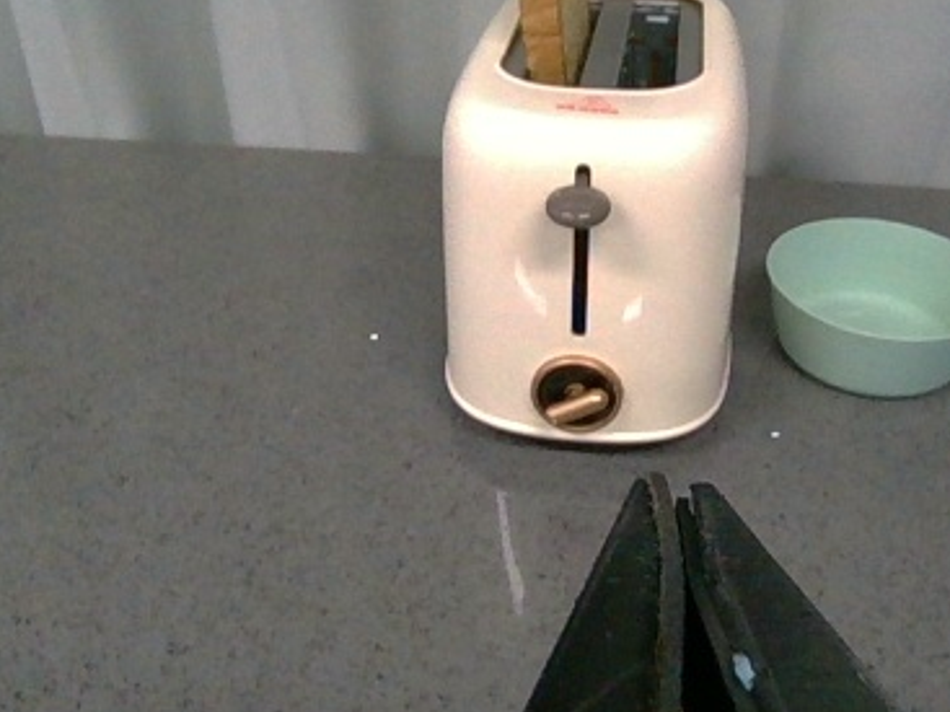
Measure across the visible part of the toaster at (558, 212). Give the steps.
Actual span: about 12.1 cm
Opposite edges: (443, 212), (739, 212)
Span in pixels = 739 - 443 = 296 px
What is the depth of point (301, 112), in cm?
74.3
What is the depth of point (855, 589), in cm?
40.9
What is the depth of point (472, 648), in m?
0.382
